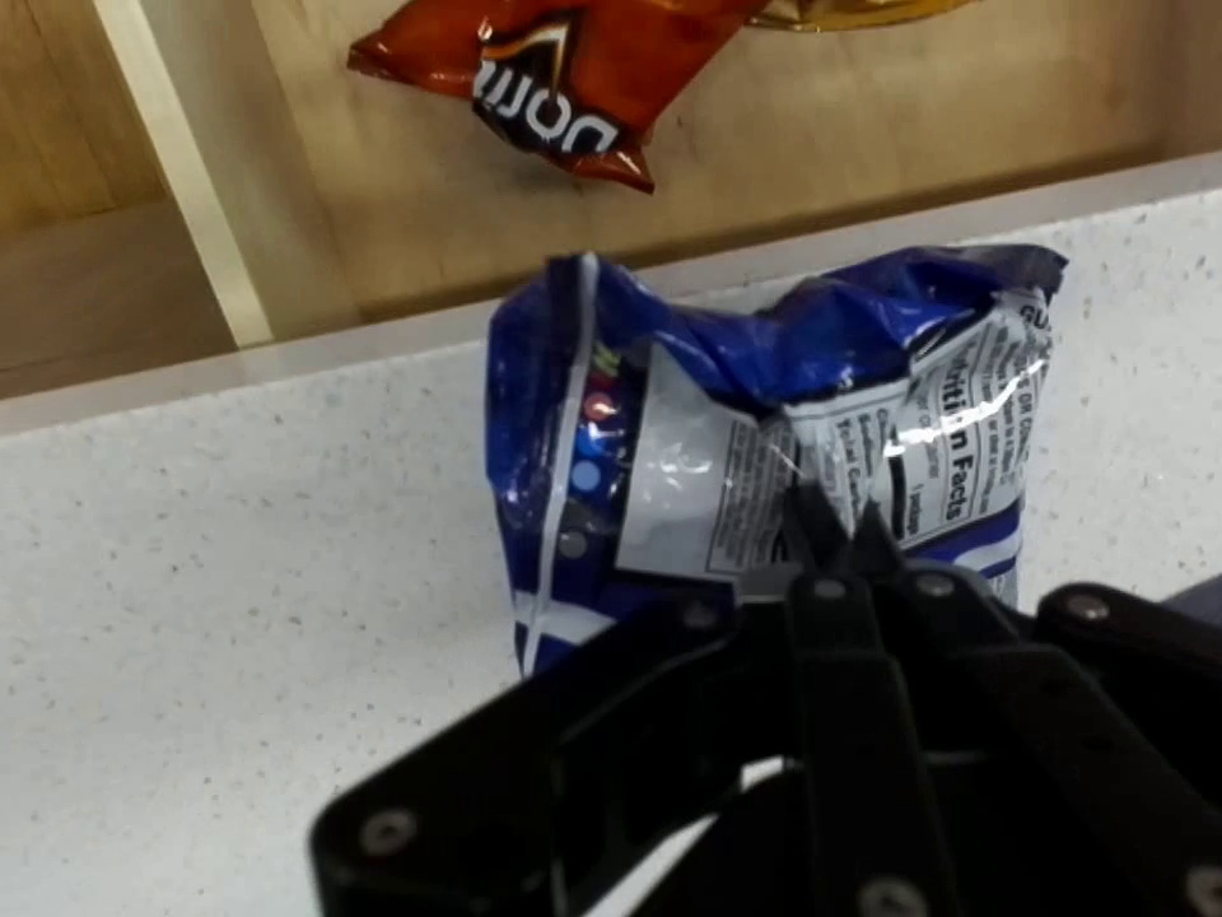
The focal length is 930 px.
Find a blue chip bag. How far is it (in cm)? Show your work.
Location: (671, 409)
Edges: (486, 465), (1026, 453)
Apparent size = √((1026 - 486)² + (465 - 453)²) = 540 px
True size ≈ 9.9 cm
Depth = focal length × true size / apparent size = 930 × 9.9 / 540 = 17.1 cm
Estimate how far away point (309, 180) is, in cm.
37.1
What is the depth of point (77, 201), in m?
1.03
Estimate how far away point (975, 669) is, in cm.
10.3
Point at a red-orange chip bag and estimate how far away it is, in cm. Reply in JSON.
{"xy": [569, 68], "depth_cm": 30.5}
